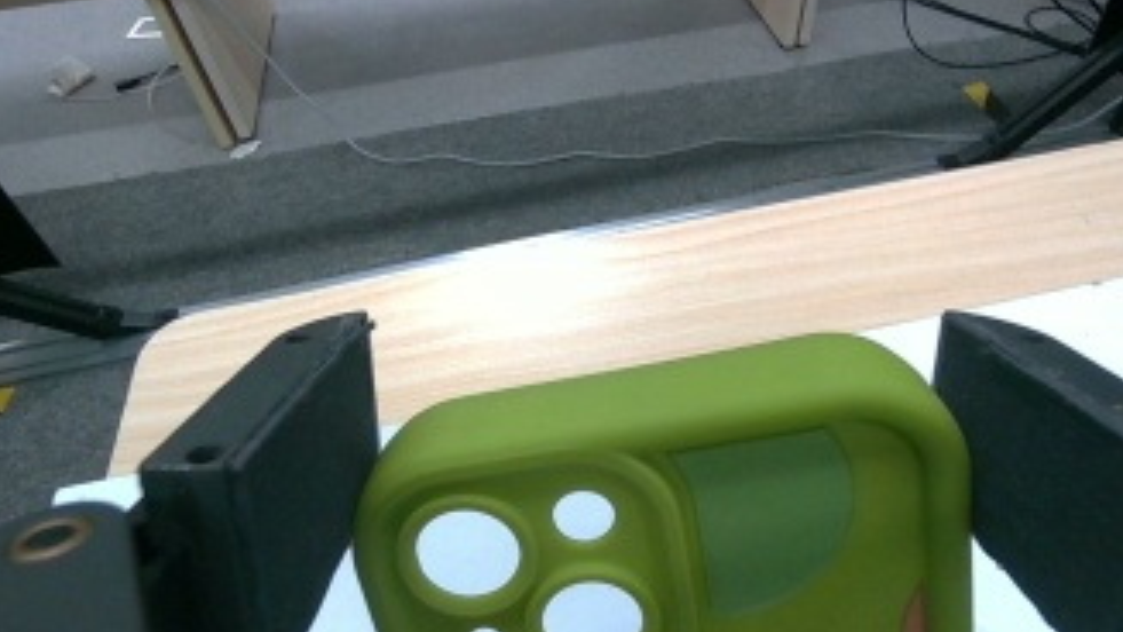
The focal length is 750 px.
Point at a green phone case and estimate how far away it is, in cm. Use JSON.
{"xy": [709, 503], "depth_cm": 8.6}
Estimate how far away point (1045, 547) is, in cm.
7.7
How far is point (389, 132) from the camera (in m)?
1.543
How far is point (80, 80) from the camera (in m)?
1.724
